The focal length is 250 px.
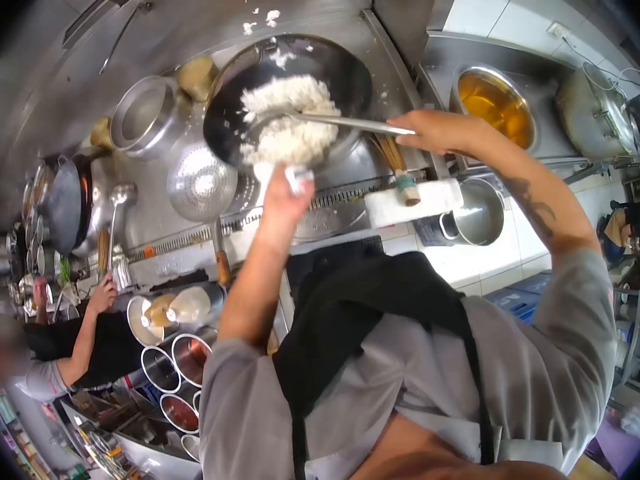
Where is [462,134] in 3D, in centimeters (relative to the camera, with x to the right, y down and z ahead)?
(18.6, -14.0, 26.2)

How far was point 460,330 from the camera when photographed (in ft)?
0.696

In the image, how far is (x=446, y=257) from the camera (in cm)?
148.0

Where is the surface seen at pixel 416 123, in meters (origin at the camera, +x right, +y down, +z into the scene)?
(0.140, -0.171, 0.312)

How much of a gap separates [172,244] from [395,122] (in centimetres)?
85.3

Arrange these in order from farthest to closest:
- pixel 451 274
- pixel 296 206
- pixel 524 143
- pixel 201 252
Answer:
pixel 451 274
pixel 201 252
pixel 524 143
pixel 296 206

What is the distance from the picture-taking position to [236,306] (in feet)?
1.250

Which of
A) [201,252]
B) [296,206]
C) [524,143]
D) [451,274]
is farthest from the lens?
[451,274]

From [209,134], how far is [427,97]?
0.681 metres

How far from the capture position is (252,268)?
390 millimetres

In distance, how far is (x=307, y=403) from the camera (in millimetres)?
189

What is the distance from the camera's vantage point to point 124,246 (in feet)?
2.665

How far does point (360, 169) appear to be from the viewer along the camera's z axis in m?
0.750

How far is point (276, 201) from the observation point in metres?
0.398

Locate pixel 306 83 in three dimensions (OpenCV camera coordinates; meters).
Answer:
(-0.034, -0.379, 0.507)

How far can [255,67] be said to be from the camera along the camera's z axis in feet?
1.948

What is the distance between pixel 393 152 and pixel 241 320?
0.591 metres

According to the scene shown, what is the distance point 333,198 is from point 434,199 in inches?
12.10

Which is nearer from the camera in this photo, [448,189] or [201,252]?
[448,189]

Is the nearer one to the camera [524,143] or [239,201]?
[524,143]

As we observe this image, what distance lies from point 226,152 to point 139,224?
56.0cm

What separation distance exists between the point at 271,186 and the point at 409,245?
118.6 cm
